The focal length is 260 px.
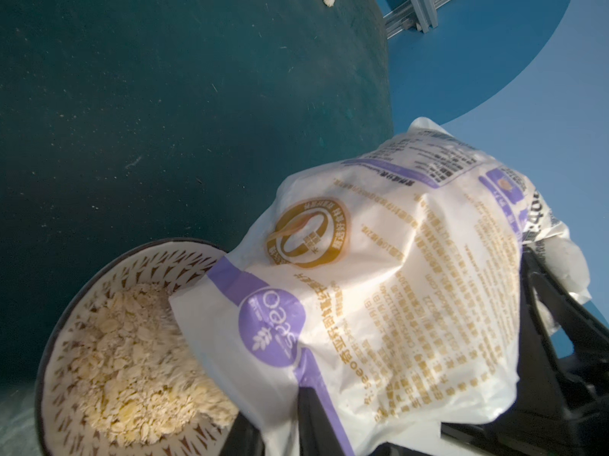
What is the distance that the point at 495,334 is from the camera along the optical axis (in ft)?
0.343

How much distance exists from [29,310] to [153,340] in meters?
0.062

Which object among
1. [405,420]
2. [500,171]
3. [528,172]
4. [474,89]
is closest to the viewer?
[405,420]

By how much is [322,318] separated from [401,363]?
3.6 centimetres

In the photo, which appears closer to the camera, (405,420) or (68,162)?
(405,420)

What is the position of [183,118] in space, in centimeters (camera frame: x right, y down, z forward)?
(-9.2, -7.6, 19.0)

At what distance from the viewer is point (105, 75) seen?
151 mm

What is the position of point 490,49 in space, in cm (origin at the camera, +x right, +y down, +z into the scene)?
(36.6, -33.1, 57.6)

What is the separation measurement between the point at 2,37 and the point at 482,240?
239mm

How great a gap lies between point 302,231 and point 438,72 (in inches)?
26.44

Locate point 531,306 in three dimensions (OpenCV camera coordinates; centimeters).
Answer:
(12.5, 4.2, 15.2)

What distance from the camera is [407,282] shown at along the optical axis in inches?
3.99

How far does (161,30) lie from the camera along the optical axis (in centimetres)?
18.5

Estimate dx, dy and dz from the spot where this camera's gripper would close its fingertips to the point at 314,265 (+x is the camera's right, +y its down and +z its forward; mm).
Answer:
(12, -43, 7)

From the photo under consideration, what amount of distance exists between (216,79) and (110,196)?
0.131 m

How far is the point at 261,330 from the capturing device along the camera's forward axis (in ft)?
0.262

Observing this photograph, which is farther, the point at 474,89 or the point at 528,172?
the point at 474,89

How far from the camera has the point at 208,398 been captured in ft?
0.433

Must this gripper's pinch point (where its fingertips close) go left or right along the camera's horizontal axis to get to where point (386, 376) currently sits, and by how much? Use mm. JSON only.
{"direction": "right", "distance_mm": 38}

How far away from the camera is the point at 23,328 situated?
0.107 meters

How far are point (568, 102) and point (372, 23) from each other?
0.381 meters

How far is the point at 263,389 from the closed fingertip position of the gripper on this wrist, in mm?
22

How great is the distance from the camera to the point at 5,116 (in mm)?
114

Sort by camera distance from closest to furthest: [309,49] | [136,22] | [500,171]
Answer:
[500,171] < [136,22] < [309,49]

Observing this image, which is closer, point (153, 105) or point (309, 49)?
point (153, 105)

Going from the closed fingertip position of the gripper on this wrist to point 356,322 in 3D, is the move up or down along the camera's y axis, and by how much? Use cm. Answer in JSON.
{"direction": "up", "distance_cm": 2.5}

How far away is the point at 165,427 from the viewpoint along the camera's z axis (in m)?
0.118
